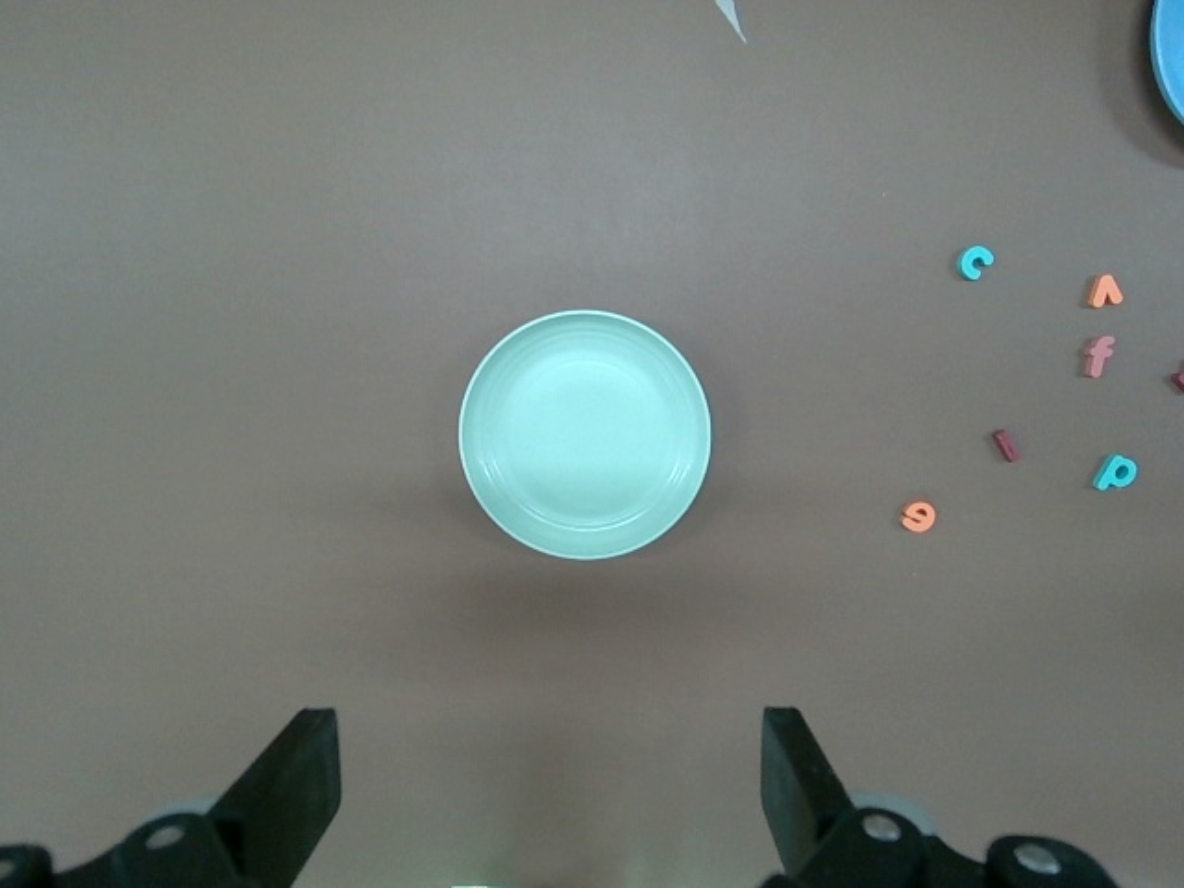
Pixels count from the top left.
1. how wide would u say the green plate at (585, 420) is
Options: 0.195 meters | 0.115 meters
0.195 meters
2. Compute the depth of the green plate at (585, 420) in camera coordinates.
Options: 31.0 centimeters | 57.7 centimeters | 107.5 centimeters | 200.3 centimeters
57.7 centimeters
